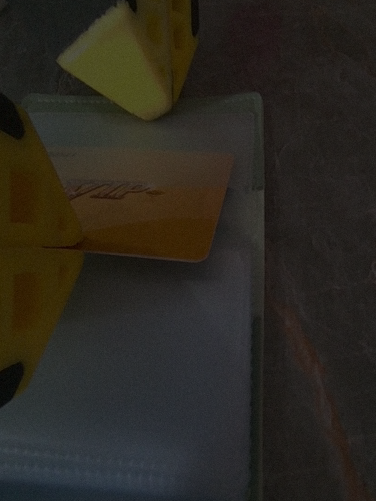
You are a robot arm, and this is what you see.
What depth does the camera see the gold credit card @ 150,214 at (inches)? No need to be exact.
4
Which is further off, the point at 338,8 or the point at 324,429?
point at 338,8
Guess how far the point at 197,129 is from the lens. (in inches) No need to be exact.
6
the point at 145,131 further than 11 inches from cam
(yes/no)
no
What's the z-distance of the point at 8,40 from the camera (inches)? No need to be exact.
8
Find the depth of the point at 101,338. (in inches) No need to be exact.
4
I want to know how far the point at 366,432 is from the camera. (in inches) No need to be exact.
3
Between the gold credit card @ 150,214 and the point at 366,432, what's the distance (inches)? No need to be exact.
3
